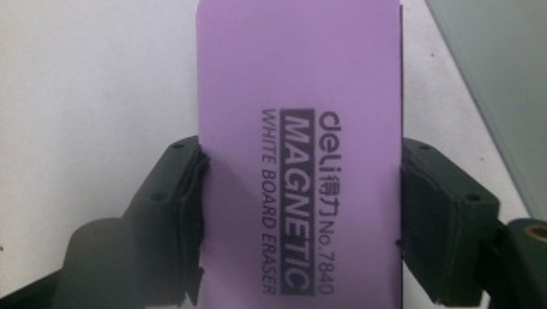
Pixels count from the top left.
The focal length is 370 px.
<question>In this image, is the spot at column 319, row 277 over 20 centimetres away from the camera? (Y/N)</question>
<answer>N.</answer>
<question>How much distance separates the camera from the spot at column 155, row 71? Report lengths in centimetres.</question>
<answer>15.4 centimetres.</answer>
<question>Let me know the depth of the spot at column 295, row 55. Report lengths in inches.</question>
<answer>3.1 inches.</answer>
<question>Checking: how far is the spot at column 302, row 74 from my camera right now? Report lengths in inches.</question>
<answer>3.1 inches.</answer>
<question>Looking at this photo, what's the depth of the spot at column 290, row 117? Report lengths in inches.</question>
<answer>3.2 inches.</answer>
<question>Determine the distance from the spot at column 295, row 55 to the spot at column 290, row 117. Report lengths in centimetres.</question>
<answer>1.3 centimetres.</answer>
